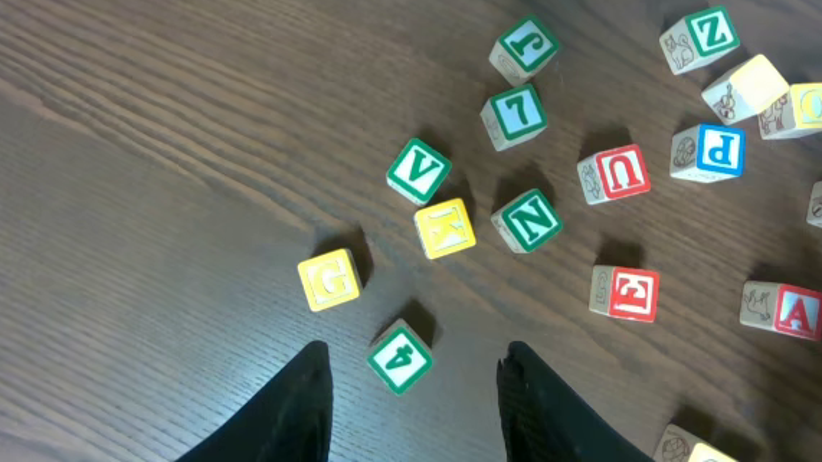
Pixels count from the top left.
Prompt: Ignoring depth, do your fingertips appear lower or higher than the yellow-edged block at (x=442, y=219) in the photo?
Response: Lower.

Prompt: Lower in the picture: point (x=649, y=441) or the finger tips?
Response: Point (x=649, y=441).

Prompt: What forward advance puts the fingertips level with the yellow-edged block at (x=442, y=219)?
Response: 7 in.

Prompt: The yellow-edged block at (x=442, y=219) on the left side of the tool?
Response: No.

